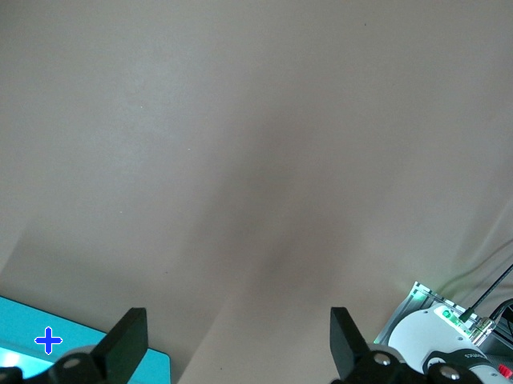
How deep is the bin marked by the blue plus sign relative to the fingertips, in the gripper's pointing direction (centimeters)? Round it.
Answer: About 27 centimeters
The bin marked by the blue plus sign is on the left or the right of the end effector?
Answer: Left
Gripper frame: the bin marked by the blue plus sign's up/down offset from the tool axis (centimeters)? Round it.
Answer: 17 centimeters down
